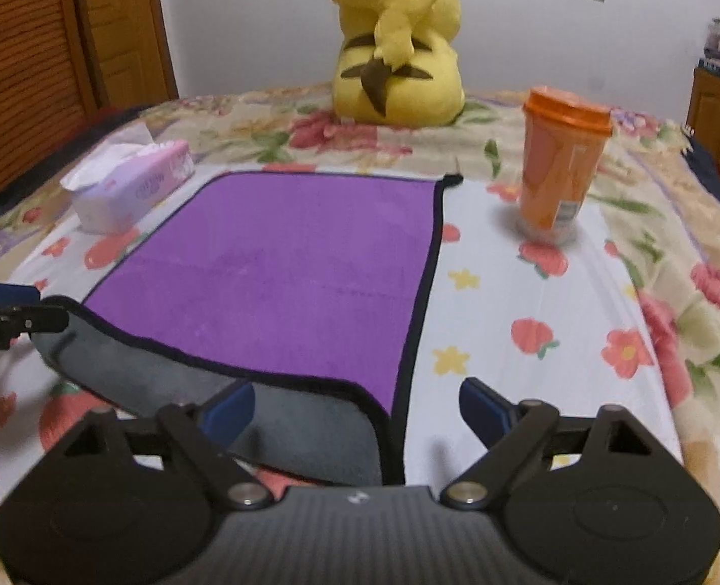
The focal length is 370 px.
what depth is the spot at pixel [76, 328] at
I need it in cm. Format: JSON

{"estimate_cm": 22.6}

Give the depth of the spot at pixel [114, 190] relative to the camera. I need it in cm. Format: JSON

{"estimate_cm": 34.6}

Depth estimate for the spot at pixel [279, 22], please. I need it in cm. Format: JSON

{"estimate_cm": 135.3}

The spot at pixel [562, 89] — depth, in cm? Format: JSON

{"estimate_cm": 127.9}

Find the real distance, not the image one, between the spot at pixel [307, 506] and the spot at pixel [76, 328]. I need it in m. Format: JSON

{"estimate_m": 0.272}

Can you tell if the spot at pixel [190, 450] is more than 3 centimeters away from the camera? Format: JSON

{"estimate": true}

